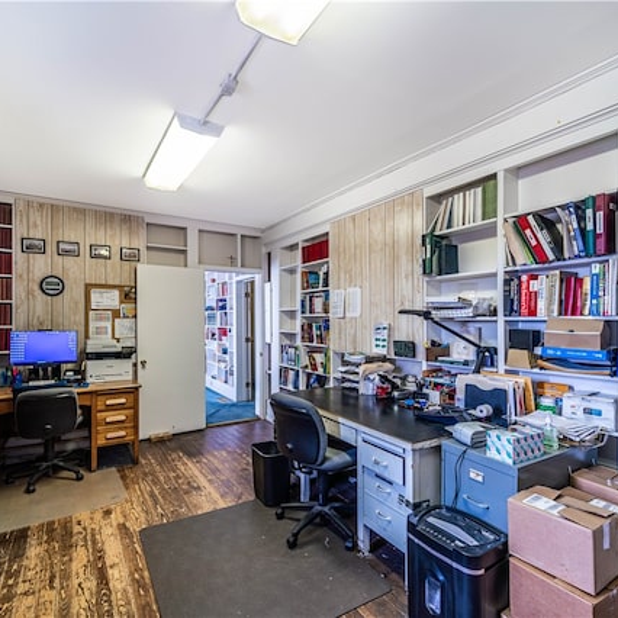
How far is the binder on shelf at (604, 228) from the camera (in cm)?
198.9
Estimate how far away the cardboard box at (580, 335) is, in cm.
207.4
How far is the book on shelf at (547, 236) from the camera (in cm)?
226.8
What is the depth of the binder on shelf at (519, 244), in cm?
241.6
